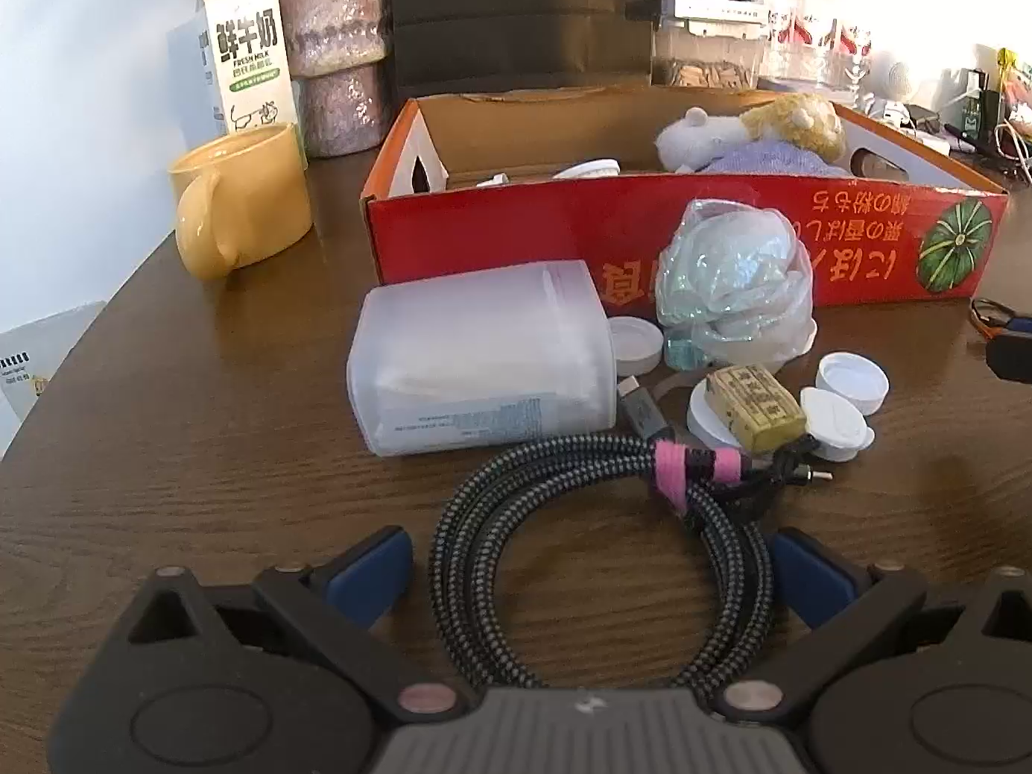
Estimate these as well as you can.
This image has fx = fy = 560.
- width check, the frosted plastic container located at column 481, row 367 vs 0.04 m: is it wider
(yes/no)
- yes
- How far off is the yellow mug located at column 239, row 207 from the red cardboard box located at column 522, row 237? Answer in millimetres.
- Around 215 mm.
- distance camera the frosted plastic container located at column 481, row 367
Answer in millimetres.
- Its depth is about 163 mm.
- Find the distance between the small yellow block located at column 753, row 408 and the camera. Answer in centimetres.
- Roughly 17.1 cm.
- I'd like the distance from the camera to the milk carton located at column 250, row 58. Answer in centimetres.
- Roughly 36.3 cm from the viewpoint.
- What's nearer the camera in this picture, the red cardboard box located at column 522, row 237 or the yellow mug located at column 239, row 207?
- That would be the red cardboard box.
